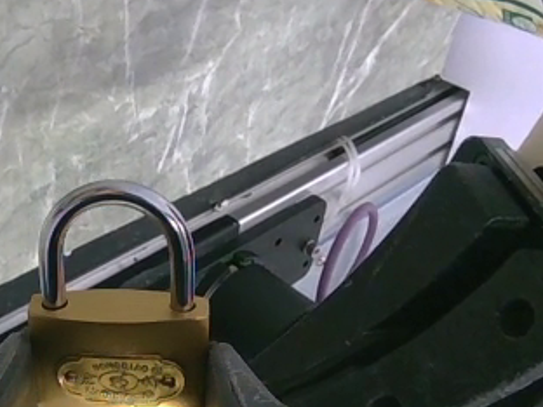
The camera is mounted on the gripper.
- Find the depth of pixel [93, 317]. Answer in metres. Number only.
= 0.130
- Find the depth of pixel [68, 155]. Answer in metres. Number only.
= 0.287
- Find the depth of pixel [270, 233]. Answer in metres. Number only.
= 0.443
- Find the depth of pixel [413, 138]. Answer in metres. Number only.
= 0.569
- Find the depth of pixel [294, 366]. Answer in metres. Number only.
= 0.161
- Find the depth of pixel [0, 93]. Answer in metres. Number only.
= 0.245
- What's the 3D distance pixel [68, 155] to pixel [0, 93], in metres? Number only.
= 0.048
